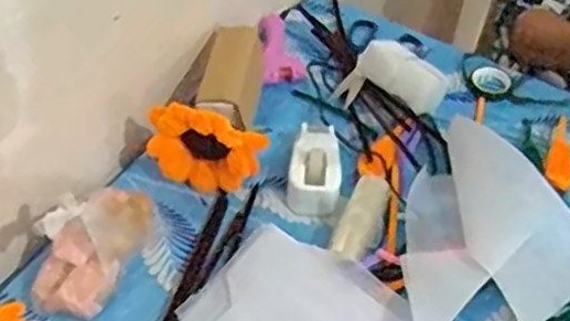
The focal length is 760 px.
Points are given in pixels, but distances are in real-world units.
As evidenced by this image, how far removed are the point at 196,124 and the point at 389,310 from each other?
25.6 cm

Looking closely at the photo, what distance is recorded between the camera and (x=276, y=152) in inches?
33.33

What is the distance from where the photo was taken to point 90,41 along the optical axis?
715 mm

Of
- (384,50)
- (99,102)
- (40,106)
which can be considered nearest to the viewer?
(40,106)

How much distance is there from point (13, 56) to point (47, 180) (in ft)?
0.504

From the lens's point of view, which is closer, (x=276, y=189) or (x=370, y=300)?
(x=370, y=300)

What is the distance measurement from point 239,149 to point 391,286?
0.657 ft

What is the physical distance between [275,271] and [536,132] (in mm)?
385

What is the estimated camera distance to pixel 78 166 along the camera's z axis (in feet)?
2.569

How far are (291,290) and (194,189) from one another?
6.92 inches

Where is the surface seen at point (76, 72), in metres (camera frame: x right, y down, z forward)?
(-0.195, -0.082, 0.717)

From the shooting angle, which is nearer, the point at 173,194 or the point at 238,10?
the point at 173,194

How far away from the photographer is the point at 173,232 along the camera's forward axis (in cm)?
76.8

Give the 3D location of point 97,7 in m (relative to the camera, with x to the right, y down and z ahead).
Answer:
(-0.172, -0.140, 0.703)

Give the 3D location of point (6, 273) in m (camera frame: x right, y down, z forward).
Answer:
(-0.270, 0.109, 0.743)

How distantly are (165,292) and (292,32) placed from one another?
0.411 meters

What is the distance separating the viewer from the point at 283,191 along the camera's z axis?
2.657ft

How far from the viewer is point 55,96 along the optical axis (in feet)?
2.316

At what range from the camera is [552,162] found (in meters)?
0.827

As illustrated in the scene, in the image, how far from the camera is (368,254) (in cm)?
73.4

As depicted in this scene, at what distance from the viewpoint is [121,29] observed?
746 mm

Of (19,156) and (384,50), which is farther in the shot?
(384,50)

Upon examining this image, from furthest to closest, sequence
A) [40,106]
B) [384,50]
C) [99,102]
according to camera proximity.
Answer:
[384,50] > [99,102] > [40,106]
